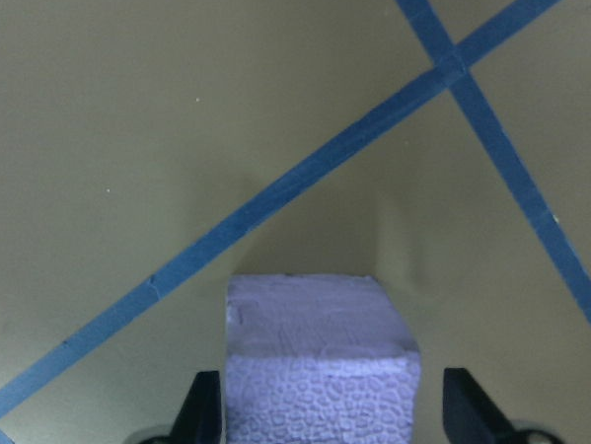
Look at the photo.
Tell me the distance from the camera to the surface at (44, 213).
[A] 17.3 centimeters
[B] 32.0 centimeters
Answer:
A
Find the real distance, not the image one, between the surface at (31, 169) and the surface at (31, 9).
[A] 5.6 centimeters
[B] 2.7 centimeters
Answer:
A
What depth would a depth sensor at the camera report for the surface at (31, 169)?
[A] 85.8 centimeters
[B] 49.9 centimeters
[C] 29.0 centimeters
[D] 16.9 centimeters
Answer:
D
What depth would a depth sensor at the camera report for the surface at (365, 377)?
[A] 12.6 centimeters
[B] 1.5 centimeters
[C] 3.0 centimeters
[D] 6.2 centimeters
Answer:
A
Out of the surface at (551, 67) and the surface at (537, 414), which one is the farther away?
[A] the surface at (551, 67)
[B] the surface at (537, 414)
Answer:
B
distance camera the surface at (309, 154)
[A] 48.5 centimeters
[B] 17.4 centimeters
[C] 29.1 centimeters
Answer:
B
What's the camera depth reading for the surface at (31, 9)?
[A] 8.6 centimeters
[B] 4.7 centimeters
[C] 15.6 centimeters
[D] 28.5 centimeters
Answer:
C
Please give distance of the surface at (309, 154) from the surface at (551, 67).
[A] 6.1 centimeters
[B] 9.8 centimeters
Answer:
B
